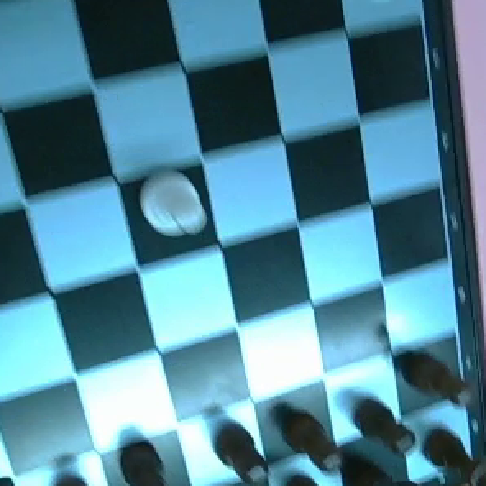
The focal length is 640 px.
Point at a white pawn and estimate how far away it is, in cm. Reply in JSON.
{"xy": [171, 206], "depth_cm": 22.6}
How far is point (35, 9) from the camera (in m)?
0.201
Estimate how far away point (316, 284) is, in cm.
24.9
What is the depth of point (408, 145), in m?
0.246
